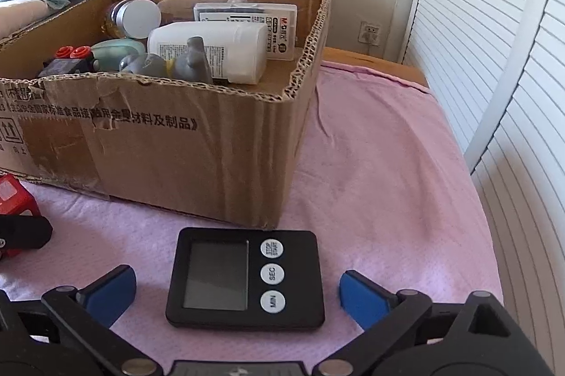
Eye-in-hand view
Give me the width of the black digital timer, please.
6.8 cm

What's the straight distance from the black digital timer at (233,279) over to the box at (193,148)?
6.1 cm

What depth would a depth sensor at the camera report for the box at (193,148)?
13.8 cm

